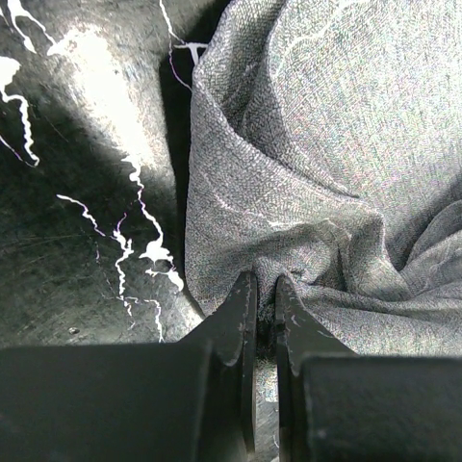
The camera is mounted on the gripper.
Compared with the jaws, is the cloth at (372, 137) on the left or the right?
Right
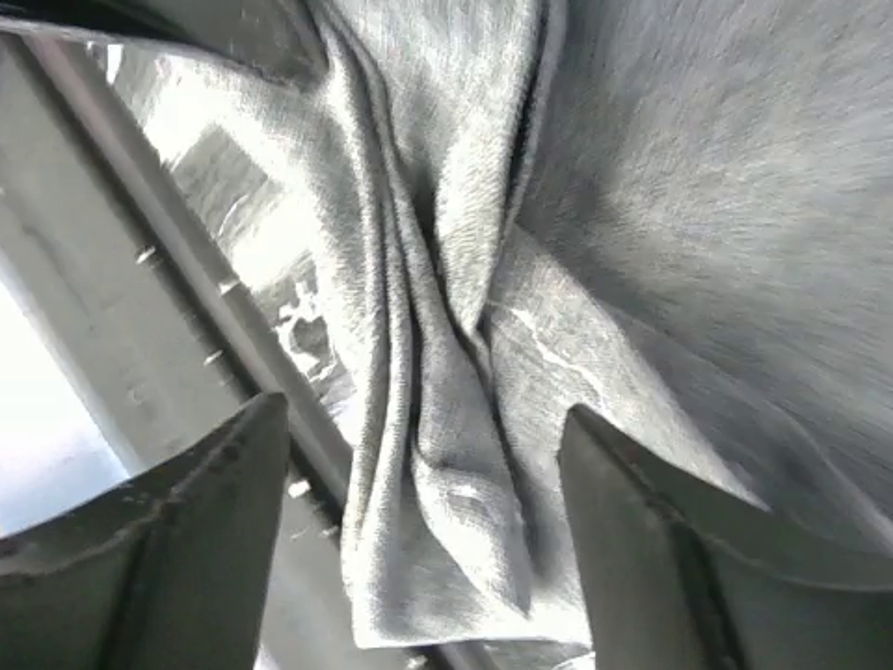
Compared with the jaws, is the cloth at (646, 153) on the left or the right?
Right
